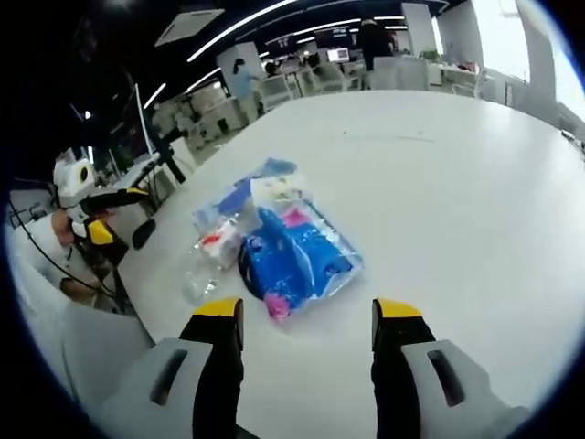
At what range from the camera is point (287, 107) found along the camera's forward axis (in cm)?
89.9

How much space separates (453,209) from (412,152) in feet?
0.556

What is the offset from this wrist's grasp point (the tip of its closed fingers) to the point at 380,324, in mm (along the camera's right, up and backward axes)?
(24, 5, 56)

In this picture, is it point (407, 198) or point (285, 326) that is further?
point (407, 198)

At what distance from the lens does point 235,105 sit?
3.543 m

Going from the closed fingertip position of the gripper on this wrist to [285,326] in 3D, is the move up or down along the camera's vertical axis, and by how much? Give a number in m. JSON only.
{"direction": "down", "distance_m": 0.067}

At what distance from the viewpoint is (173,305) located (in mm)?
234

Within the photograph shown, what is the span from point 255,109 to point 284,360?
3900mm

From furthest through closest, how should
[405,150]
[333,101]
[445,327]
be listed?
[333,101], [405,150], [445,327]

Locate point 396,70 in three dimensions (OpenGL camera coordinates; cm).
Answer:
(71.6, 109.3, -106.0)

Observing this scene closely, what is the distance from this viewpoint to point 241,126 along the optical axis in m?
3.859

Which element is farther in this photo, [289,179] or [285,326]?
[289,179]

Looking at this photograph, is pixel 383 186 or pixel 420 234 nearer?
pixel 420 234

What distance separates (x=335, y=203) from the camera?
0.296m

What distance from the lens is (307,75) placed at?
296.5 cm

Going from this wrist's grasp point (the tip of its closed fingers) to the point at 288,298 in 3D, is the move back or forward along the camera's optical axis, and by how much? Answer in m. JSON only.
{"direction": "forward", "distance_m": 0.055}

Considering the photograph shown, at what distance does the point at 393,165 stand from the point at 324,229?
0.681 feet

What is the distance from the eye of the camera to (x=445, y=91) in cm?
293.9

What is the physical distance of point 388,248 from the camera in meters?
0.215

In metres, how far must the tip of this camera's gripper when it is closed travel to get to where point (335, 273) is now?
0.054

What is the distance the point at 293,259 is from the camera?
193mm

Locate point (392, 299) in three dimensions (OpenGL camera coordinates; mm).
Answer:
(92, -90, -171)

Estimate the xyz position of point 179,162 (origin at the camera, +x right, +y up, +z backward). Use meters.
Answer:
(-1.280, 0.524, -1.660)

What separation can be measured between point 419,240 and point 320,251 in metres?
0.126

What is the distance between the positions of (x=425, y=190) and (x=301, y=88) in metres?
3.664

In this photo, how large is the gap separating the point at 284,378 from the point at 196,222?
1.016ft

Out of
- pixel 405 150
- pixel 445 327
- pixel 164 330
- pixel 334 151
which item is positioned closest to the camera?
pixel 445 327
